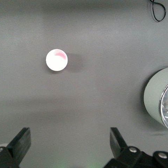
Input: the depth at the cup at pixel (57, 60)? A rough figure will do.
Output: ~54 cm.
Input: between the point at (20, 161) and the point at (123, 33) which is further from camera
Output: The point at (123, 33).
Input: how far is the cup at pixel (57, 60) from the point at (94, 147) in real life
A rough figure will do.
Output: ~44 cm.
